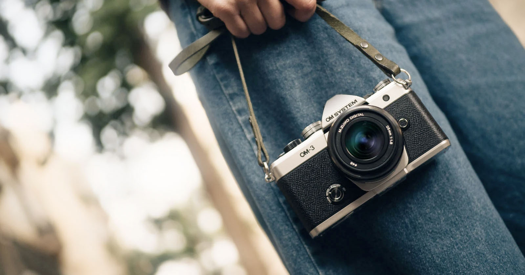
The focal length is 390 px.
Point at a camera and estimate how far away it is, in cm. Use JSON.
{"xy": [356, 153], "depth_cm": 30.3}
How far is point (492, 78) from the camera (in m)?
0.363
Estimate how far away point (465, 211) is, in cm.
30.2
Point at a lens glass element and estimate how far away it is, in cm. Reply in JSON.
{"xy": [364, 140], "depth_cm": 30.8}
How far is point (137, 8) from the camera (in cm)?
44.2
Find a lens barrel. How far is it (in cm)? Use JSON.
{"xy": [365, 143], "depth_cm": 30.8}
